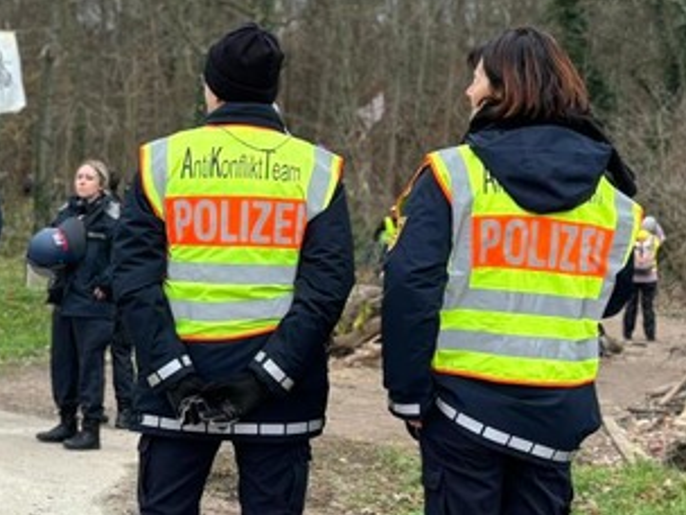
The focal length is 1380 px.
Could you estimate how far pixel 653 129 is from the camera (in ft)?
95.2

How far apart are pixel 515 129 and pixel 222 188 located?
878mm

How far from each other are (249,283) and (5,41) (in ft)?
62.8

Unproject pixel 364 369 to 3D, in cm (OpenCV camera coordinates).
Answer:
(23, 125, 1569)

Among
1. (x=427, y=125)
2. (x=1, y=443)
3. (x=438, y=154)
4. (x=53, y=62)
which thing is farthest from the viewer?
(x=427, y=125)

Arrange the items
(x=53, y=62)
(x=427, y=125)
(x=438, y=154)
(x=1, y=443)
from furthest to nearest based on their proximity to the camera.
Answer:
(x=427, y=125) → (x=53, y=62) → (x=1, y=443) → (x=438, y=154)

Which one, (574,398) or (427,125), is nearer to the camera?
(574,398)

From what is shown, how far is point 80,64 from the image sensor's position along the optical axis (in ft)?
115

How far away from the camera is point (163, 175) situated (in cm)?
418

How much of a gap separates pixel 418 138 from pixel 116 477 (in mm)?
27510

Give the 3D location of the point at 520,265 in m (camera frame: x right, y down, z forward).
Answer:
(0.50, 0.02, 4.01)

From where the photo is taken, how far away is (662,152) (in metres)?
27.5

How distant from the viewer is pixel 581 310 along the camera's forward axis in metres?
4.10

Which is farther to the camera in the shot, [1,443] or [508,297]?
[1,443]

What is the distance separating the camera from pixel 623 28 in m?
33.4

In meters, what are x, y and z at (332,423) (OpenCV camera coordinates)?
(-0.09, 1.42, 11.95)

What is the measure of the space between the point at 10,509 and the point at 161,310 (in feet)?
10.5

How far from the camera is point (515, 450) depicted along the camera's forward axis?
3924 millimetres

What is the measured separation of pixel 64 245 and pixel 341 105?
83.0ft

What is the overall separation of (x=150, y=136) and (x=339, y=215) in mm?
30537

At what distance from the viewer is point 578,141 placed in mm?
4075

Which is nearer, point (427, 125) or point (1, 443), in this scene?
point (1, 443)

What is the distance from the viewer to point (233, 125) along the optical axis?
4.21 meters
